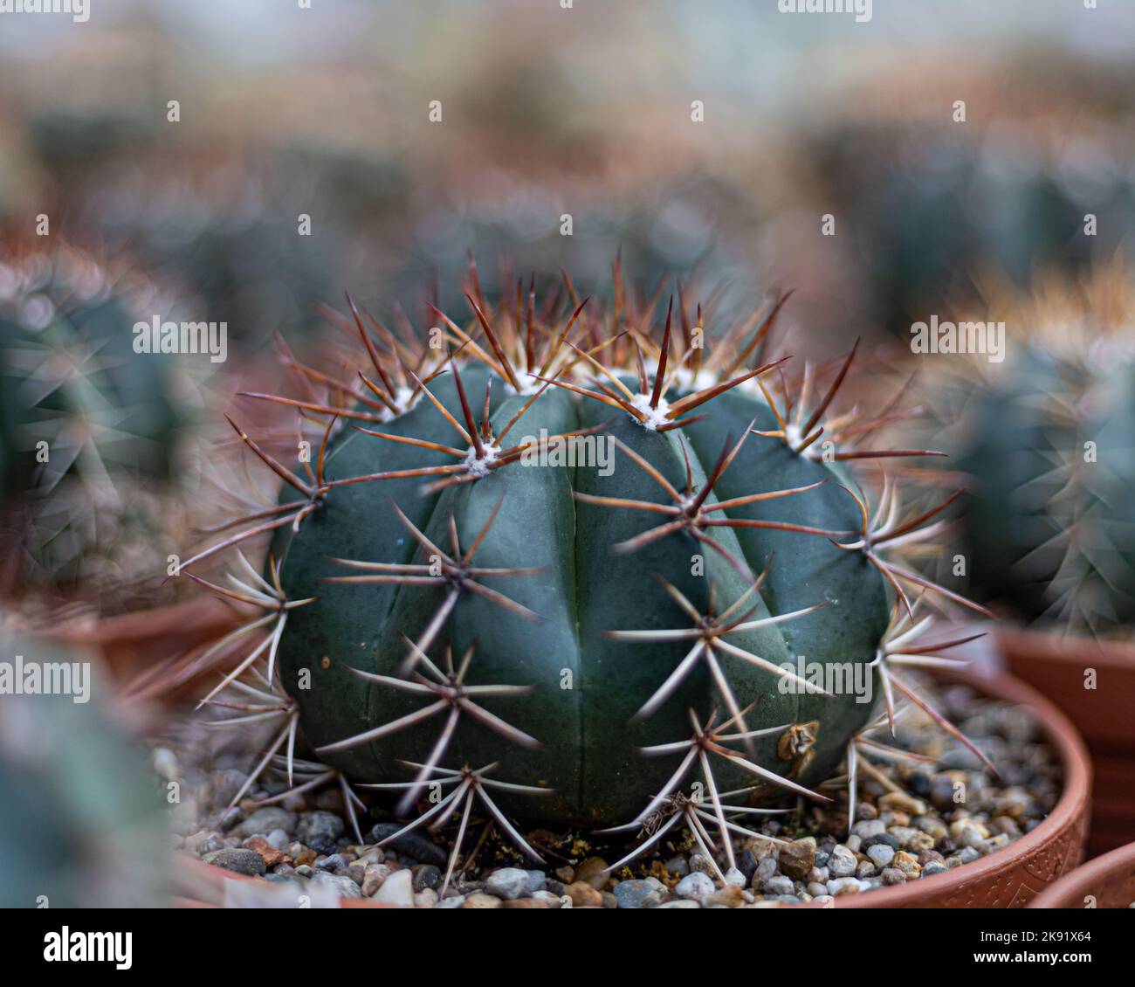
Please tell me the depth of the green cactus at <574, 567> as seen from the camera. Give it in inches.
Roughly 11.9 inches.

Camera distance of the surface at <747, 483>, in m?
Roughly 0.317 metres.

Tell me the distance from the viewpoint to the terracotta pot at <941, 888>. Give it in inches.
Roughly 11.8 inches.

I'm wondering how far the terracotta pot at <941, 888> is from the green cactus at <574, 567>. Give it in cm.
Roughly 8.3 centimetres.

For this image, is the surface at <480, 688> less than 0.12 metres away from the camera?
No.

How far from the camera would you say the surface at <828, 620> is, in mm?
Roughly 315 millimetres.

